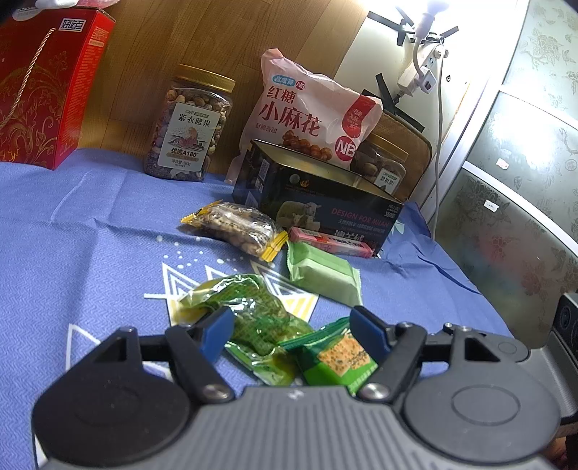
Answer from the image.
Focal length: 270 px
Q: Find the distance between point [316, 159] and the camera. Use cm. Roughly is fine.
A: 40 cm
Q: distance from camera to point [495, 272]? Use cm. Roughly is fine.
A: 52 cm
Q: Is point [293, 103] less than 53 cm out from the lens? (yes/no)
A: yes
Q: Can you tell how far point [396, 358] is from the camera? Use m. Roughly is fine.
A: 0.07 m
